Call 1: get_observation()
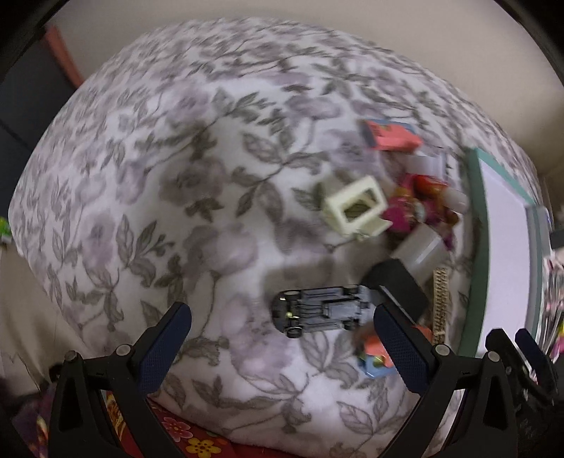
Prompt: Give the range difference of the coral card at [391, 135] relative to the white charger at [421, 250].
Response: 4.8 cm.

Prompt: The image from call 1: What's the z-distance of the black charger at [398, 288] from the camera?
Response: 17.2 cm.

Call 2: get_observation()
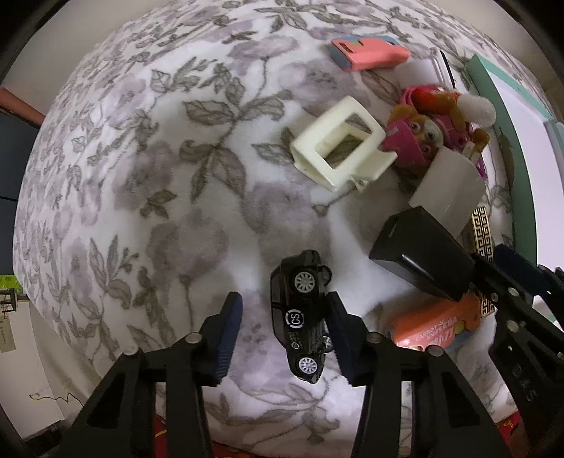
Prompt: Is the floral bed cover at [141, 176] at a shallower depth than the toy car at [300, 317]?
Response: Nope.

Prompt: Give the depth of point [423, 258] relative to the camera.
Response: 8.3 cm.

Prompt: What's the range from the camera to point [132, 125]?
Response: 15.5 cm.

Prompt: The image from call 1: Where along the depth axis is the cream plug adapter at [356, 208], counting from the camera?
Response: 21.4 cm.

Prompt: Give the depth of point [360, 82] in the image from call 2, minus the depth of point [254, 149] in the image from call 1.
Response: -10.6 cm.

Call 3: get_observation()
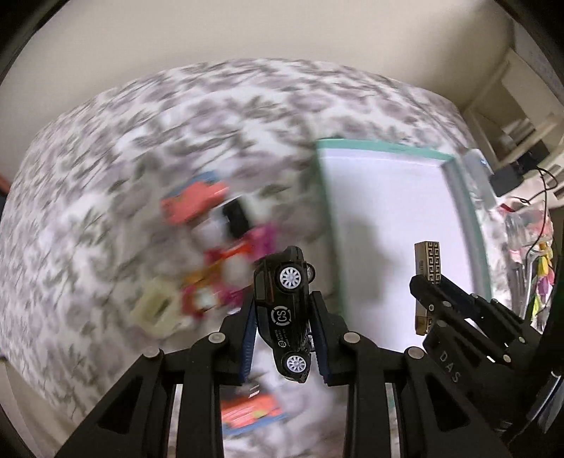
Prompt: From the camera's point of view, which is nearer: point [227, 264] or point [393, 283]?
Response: Point [227, 264].

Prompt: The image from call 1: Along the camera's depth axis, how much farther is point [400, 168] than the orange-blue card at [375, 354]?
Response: 6.1 cm.

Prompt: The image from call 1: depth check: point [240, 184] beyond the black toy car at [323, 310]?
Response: Yep.

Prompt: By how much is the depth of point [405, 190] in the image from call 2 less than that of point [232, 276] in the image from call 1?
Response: 8.0 cm.

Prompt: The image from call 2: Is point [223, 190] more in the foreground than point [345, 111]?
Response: Nope.

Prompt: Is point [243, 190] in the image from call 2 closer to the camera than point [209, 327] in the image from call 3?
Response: Yep.

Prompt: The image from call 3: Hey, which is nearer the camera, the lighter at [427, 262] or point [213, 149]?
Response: The lighter at [427, 262].

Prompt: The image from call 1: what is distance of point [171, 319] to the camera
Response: 8.7 cm.

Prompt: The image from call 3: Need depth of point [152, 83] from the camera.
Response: 29.0 cm.

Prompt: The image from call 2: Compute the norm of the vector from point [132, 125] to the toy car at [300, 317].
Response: 22.5 cm.

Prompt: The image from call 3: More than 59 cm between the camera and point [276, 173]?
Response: Nope.

